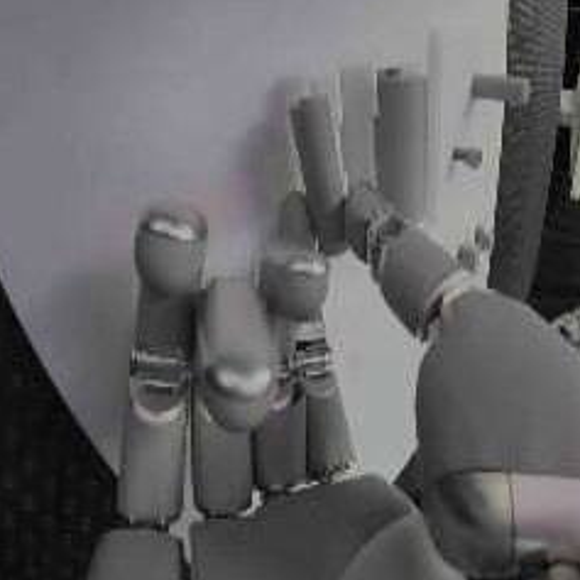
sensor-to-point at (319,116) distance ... 11 centimeters.
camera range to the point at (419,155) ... 14 centimeters.
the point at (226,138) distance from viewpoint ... 12 centimeters.
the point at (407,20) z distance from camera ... 15 centimeters.
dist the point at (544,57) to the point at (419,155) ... 43 centimeters.
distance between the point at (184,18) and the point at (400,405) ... 27 centimeters.
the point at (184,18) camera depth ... 9 centimeters.
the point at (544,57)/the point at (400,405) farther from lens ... The point at (544,57).
